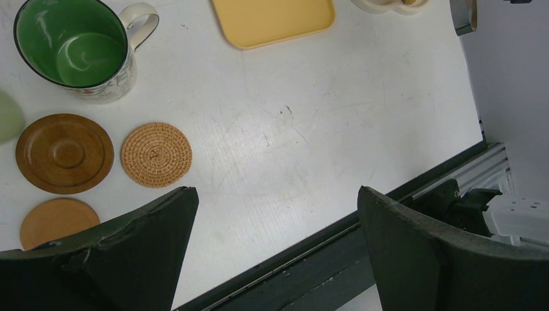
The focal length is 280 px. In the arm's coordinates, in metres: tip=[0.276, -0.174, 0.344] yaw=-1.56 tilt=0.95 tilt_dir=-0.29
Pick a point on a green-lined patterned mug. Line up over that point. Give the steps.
Green-lined patterned mug: at (77, 48)
Where the gripper would land: (199, 172)
Error right in the image ~ -0.166 m
Error up in the image ~ 0.172 m
Image right, in the arm's axes = (cos(yaw), sin(yaw)) = (cos(-1.56), sin(-1.56)) = (0.011, -1.000)
Image up, in the arm's axes = (-sin(yaw), cos(yaw)) = (1.000, 0.011)
Move = error right * image right + error up * image up = -0.166 * (0.011, -1.000) + 0.172 * (1.000, 0.011) = (0.170, 0.168) m
Goal = tip + move = (0.276, -0.174) + (0.170, 0.168) = (0.446, -0.006) m
Length of the move = sqrt(0.170**2 + 0.168**2) = 0.239 m
Lined up to begin with (within 0.02 m)? 0.239 >= 0.02, so no
